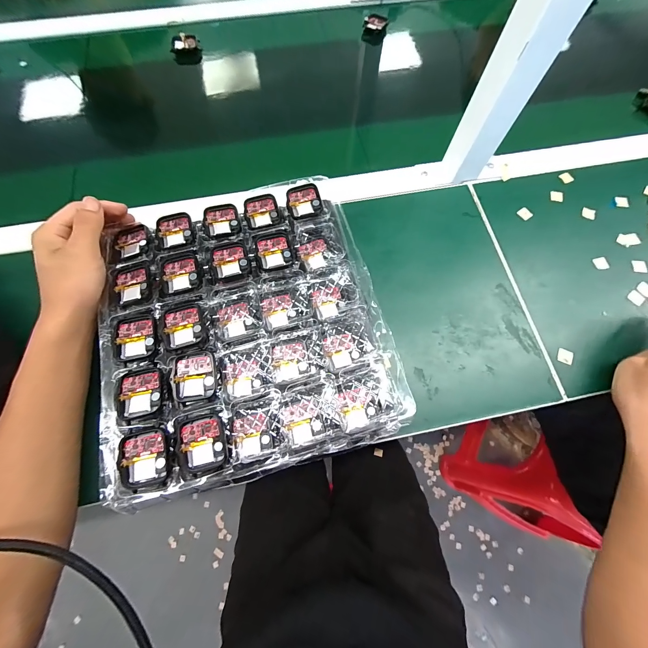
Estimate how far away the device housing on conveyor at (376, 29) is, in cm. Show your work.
Endpoints: (374, 13), (374, 45)
Real size ~ 5.8 cm
Size in the image = 45 - 13 = 32 px
Focal length ~ 280 px
Depth = focal length * real size / size in the image = 280 * 5.8 / 32 = 50.8 cm
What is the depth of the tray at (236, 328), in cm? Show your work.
Endpoints: (98, 447), (405, 372)
Real size ~ 30.9 cm
Size in the image = sqrt((405 - 98)**2 + (447 - 372)**2) = 316 px
Depth = focal length * real size / size in the image = 280 * 30.9 / 316 = 27.4 cm
